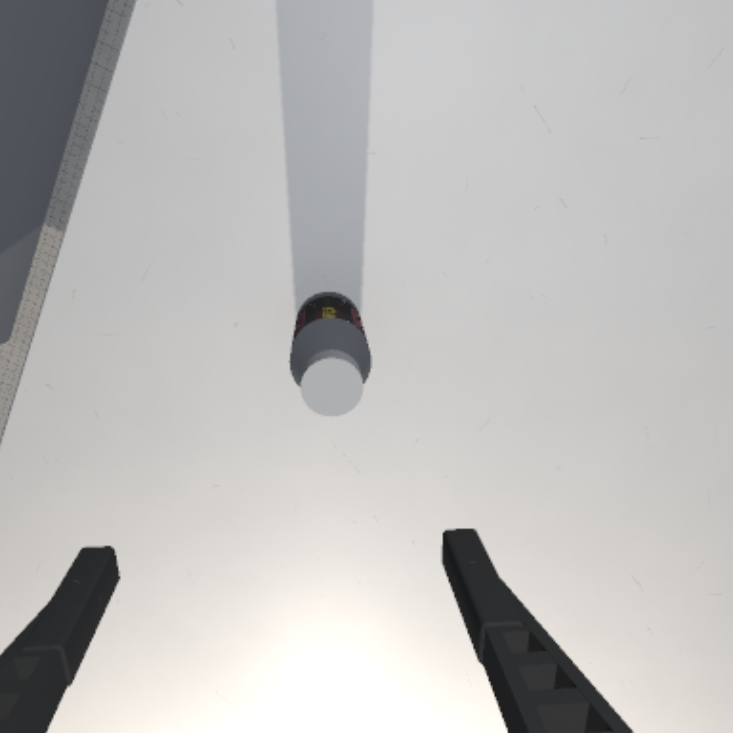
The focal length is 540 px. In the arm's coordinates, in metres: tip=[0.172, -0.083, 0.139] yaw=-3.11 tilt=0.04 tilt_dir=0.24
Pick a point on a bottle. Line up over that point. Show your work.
Bottle: at (329, 354)
Spot straight below the gripper: (299, 380)
Error right in the image ≈ 0.016 m
Error up in the image ≈ 0.020 m
Image right, in the arm's axes = (cos(yaw), sin(yaw)) = (cos(-3.11), sin(-3.11)) = (-1.000, -0.032)
Image up, in the arm's axes = (-sin(yaw), cos(yaw)) = (0.032, -1.000)
Move = error right * image right + error up * image up = 0.016 * (-1.000, -0.032) + 0.020 * (0.032, -1.000) = (-0.015, -0.021) m
New position = tip + move = (0.172, -0.083) + (-0.015, -0.021) = (0.157, -0.104) m
Distance to move = sqrt((-0.015)^2 + (-0.021)^2) = 0.026 m
Lined up before moving (within 0.02 m)? 0.026 >= 0.02, so no
